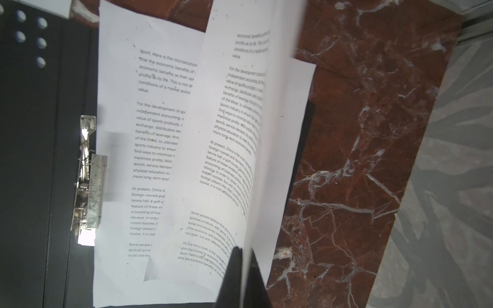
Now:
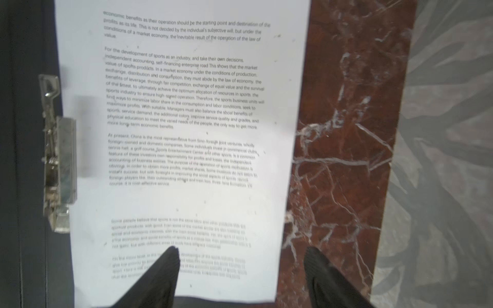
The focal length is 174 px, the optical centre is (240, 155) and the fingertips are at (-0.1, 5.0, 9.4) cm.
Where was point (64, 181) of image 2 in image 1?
[92, 208]
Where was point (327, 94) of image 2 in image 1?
[342, 144]
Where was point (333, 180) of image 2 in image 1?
[335, 224]
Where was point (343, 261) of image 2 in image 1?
[335, 299]
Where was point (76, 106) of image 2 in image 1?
[107, 141]
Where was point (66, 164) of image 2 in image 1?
[95, 195]
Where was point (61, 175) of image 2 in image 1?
[90, 203]
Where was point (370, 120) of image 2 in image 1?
[381, 172]
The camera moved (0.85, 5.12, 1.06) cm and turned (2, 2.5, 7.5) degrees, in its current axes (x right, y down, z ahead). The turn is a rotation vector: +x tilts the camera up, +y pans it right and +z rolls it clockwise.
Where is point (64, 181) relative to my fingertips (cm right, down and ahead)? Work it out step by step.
In image 1: (92, 208)
Lens distortion: small
Without the rotation = (92, 208) rotated by (-2, -2.5, -7.5) degrees = (85, 237)
Disparity in y = 237 - 181 = 56 px
Pixels from centre = 237 - 155 = 82 px
Depth = (focal length · move down - pixels from centre · move ahead) / disparity = (174 · 5.12 - 82 · 1.06) / 56 = (890.88 - 86.92) / 56 = 803.96 / 56 = 14.4 cm
Right of the camera ≈ -14.5 cm
Down from the camera ≈ 2.0 cm
From the fingertips = (right, down, depth) - fingertips = (-14.5, 2.0, 14.4) - (-0.1, 5.0, 9.4) = (-14.4, -3.0, 5.0) cm
Between the fingers? no
